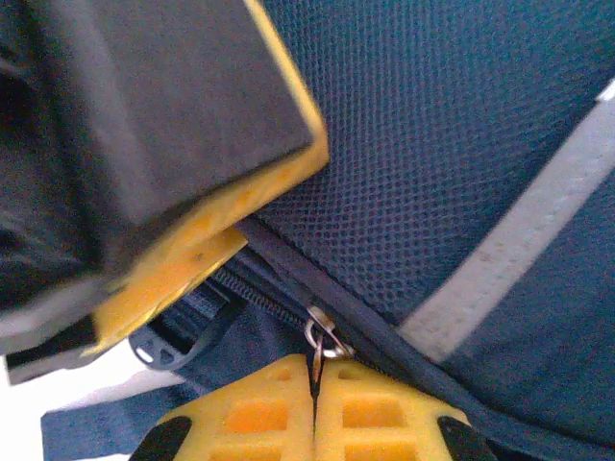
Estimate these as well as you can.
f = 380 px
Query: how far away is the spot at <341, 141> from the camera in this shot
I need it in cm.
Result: 9.3 cm
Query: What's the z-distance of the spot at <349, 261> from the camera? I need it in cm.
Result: 8.8 cm
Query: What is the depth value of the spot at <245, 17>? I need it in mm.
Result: 65 mm
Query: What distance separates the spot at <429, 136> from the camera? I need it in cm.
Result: 8.8 cm
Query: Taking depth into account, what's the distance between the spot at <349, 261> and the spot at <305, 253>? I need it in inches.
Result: 0.4 in
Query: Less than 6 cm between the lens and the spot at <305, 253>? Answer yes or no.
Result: no
